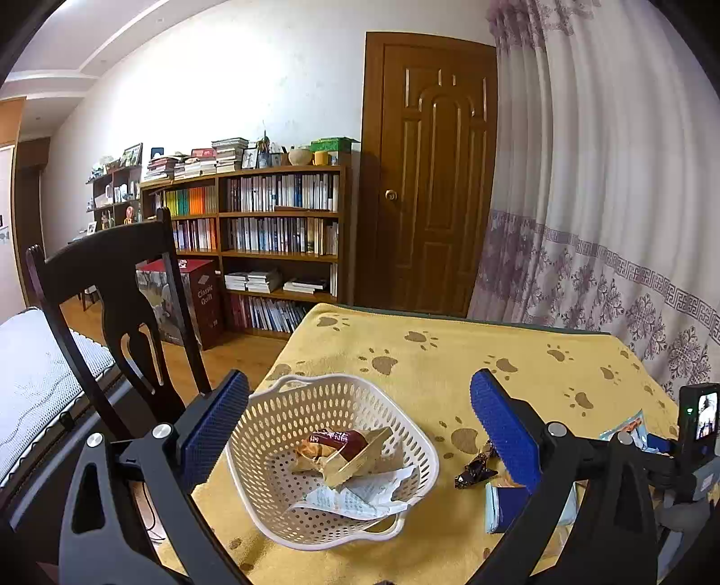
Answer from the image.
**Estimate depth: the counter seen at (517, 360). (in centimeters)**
44.4 centimeters

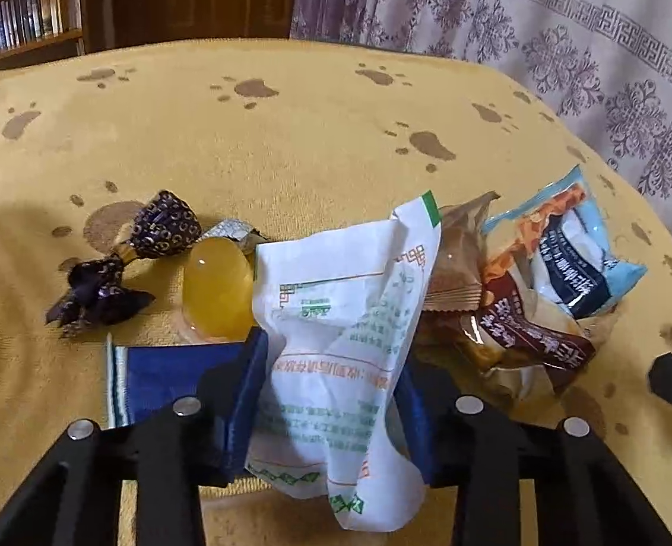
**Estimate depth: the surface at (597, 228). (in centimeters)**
18.2 centimeters

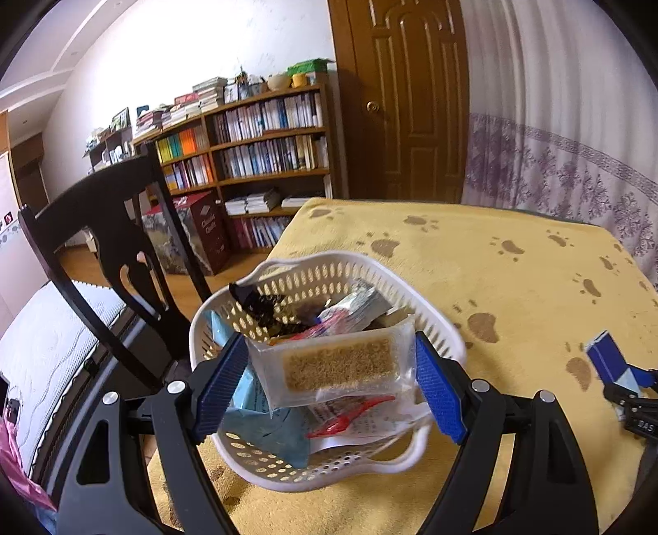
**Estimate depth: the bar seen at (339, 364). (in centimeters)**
10.6 centimeters

